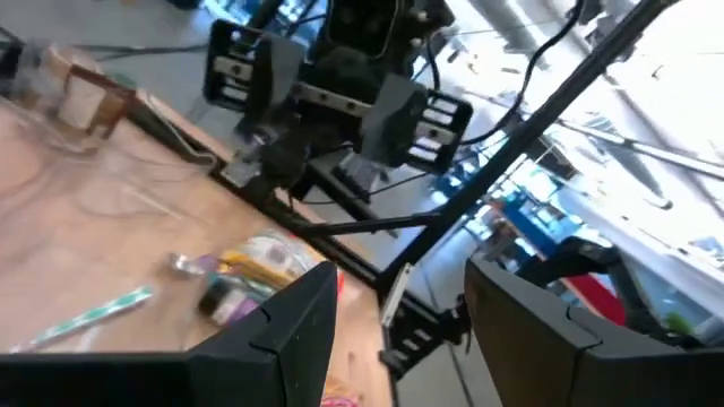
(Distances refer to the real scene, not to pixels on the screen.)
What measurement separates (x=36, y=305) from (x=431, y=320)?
768 millimetres

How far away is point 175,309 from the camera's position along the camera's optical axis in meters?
0.446

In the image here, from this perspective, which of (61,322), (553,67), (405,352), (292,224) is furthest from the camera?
(553,67)

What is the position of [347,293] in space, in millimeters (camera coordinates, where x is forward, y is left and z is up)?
(774, 36, -182)

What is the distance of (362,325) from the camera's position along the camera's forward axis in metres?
0.718

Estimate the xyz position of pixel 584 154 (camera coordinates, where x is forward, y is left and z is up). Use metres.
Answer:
(4.444, -2.680, 0.648)

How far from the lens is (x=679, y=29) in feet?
8.918

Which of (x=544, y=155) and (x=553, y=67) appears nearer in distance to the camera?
(x=553, y=67)

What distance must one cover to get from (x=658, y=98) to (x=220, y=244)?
387.7 centimetres

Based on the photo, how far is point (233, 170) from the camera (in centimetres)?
79.4

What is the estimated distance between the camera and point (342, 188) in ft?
3.591

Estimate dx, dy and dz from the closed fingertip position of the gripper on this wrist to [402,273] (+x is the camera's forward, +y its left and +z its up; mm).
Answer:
(733, -75, -132)

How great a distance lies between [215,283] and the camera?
0.476 metres

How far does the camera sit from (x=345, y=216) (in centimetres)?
109.1

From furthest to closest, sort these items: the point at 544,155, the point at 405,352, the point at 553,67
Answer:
the point at 544,155 → the point at 553,67 → the point at 405,352

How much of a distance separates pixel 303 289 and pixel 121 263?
1.509 feet

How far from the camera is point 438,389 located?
2409 millimetres

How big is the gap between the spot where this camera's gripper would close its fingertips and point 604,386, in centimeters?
6.3

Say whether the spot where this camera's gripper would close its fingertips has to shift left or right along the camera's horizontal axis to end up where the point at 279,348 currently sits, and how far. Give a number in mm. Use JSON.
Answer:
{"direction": "left", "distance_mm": 24}

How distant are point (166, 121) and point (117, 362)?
0.853m

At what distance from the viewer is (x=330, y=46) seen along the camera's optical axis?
0.259 metres

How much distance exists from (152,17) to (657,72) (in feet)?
16.482

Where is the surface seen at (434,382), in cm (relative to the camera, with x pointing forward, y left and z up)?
(243.9, -46.9, -117.3)

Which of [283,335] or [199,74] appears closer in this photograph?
[283,335]

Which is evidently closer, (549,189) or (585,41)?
(585,41)

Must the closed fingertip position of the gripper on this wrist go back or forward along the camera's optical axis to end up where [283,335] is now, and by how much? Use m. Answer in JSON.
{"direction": "back", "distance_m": 0.046}

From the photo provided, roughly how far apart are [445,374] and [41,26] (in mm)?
3590
